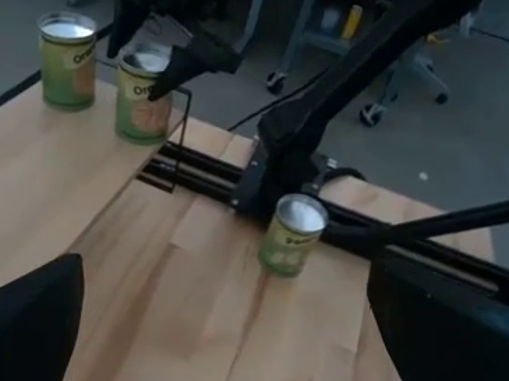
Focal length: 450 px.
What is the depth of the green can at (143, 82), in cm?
50.8
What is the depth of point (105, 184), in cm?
48.7
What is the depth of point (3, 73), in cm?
243.5
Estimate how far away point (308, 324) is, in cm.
57.9
